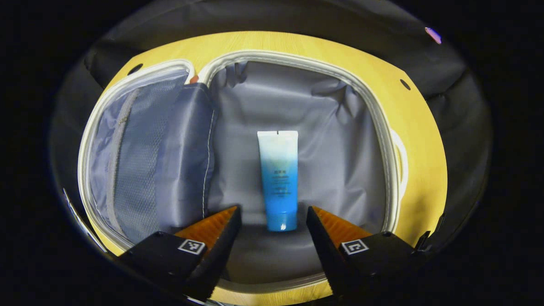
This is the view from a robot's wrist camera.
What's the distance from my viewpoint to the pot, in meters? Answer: I don't see the pot anywhere in the frame.
Would you say the blue tube sits under 0.064 meters away from the camera? Answer yes or no. Answer: no
